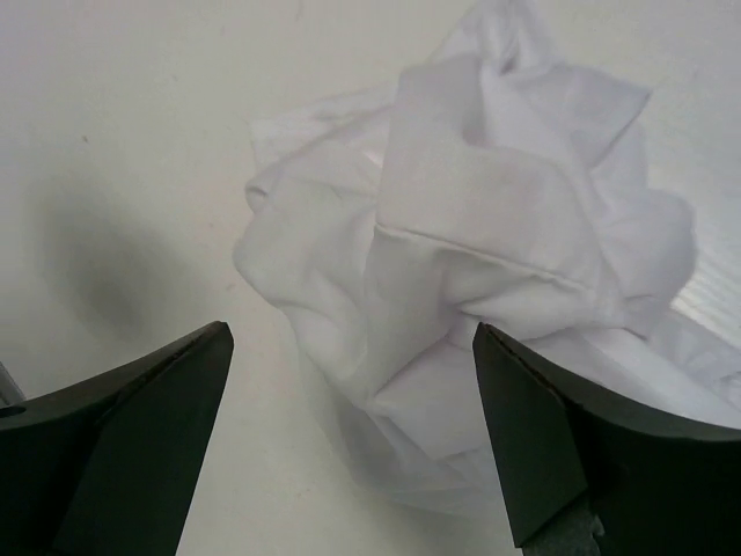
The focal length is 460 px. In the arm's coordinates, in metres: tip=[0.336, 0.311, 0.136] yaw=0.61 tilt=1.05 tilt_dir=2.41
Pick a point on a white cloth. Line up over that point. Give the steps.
White cloth: at (464, 194)
Where the gripper would land: (373, 335)
Error right in the picture ≈ 0.037 m
Error up in the picture ≈ 0.046 m
Picture right, in the arm's axes = (cos(yaw), sin(yaw)) = (cos(0.61), sin(0.61)) = (0.820, 0.573)
Picture up, in the arm's axes = (-sin(yaw), cos(yaw)) = (-0.573, 0.820)
Move = error right · picture right + error up · picture up = 0.037 · (0.820, 0.573) + 0.046 · (-0.573, 0.820) = (0.004, 0.059) m
Target = tip + move = (0.336, 0.311) + (0.004, 0.059) = (0.340, 0.370) m
Length of the move = √(0.004² + 0.059²) = 0.059 m
Lined up before the move (within 0.02 m)? 0.059 ≥ 0.02, so no
